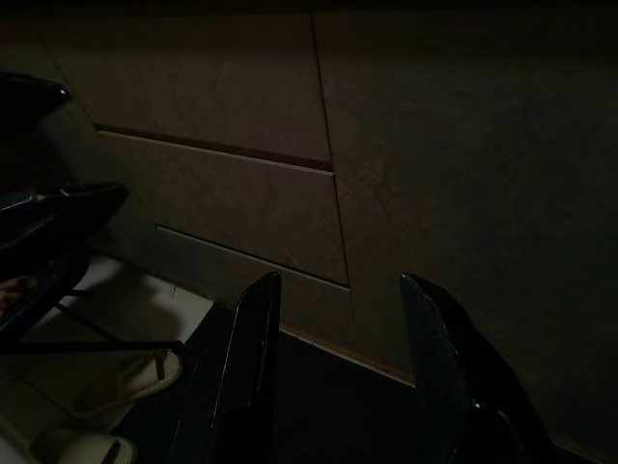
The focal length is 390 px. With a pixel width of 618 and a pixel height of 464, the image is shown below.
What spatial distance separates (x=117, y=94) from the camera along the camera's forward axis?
601 mm

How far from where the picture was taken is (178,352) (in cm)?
100.2

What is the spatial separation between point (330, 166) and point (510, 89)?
219 millimetres

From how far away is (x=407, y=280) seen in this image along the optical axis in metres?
0.109

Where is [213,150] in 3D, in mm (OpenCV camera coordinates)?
(-141, -111, 580)

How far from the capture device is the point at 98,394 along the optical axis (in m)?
0.937

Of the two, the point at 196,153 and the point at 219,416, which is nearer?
the point at 219,416

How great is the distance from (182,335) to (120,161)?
0.504 m

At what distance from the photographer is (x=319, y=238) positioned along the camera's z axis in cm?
60.4

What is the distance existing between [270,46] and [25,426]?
103.6 centimetres

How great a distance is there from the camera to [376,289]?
62.8 cm

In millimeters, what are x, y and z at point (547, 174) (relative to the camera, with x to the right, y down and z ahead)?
(223, -47, 363)

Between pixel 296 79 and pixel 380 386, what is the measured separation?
0.675 metres

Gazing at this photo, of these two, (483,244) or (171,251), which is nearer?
(483,244)

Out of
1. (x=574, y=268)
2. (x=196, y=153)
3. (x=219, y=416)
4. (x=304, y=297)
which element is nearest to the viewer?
(x=219, y=416)

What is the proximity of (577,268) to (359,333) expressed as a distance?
430 mm

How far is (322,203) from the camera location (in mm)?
543

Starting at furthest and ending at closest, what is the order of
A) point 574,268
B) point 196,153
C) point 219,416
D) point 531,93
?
point 196,153 > point 574,268 > point 531,93 > point 219,416

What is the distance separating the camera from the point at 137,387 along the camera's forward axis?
0.926 meters

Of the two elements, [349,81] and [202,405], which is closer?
[202,405]

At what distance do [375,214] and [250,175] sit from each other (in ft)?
0.640

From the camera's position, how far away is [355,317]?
2.386ft

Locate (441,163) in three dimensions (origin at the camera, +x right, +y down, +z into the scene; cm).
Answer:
(13.9, -6.4, 40.7)
